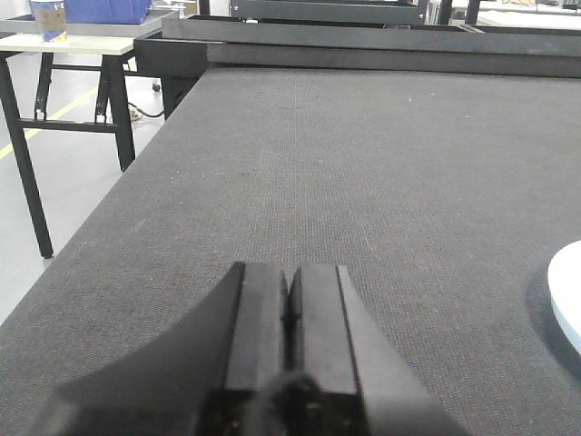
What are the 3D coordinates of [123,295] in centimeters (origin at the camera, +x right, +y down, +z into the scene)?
(-10.5, 6.6, 30.3)

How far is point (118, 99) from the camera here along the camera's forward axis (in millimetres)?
1353

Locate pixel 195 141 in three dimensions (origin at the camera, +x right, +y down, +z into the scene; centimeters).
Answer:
(-10.8, -7.3, 57.3)

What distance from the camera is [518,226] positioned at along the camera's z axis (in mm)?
401

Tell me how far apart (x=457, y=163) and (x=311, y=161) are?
0.171m

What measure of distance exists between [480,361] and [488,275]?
90mm

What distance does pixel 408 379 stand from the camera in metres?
0.076

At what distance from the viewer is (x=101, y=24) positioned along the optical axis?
54.50 inches

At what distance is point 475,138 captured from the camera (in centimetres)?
60.2

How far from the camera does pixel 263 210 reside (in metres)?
0.413

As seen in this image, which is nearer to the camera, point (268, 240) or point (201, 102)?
point (268, 240)

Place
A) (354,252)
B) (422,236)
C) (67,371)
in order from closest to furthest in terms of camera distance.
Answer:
(67,371) → (354,252) → (422,236)

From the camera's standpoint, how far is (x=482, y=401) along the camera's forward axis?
237 millimetres

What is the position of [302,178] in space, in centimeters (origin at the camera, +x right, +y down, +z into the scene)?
(2.4, -2.1, 47.8)

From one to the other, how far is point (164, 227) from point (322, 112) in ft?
1.247

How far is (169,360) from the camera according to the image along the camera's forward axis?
0.072 metres

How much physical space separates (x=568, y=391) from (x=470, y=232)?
16.5 cm

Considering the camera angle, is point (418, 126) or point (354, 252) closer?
point (354, 252)

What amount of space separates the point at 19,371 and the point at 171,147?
34.4 centimetres

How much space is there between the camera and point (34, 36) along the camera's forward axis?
140.7 centimetres

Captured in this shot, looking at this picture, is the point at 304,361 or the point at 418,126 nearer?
the point at 304,361

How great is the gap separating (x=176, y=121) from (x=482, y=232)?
439 millimetres

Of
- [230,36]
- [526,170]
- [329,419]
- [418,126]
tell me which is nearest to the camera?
[329,419]
